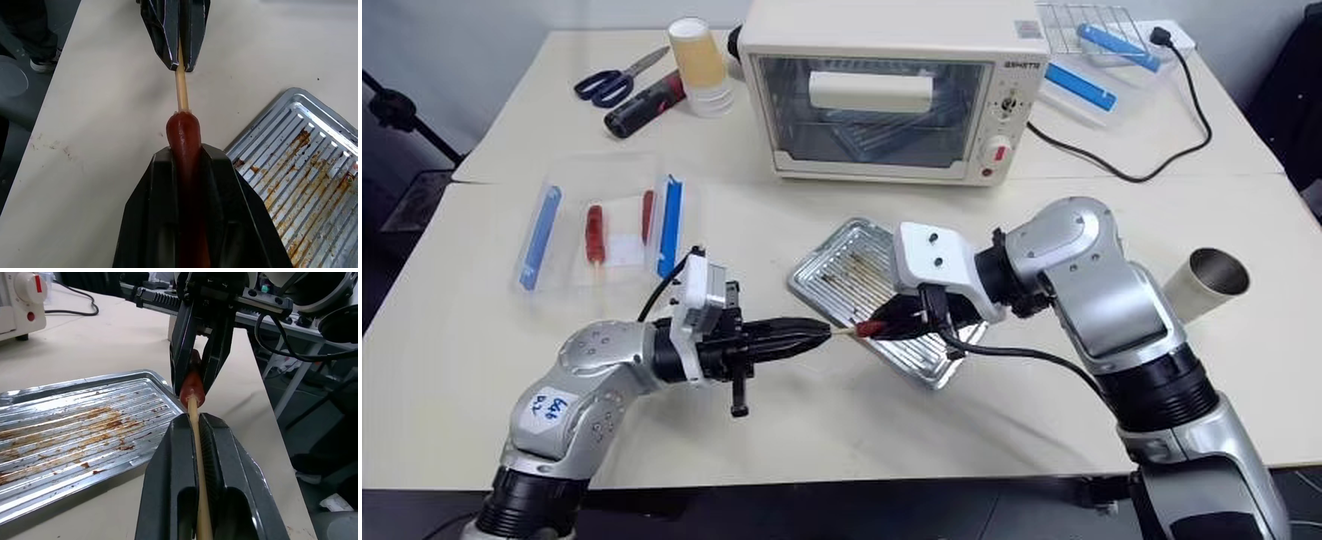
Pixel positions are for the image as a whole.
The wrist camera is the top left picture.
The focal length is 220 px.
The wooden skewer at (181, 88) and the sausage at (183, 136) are 26 millimeters apart.
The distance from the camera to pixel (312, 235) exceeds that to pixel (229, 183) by 83 millimeters.
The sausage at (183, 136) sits 89 millimeters from the camera.
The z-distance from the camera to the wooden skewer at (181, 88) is 102 millimeters.
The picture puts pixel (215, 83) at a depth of 197 millimeters.
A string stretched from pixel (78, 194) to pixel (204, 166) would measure 116 millimeters.
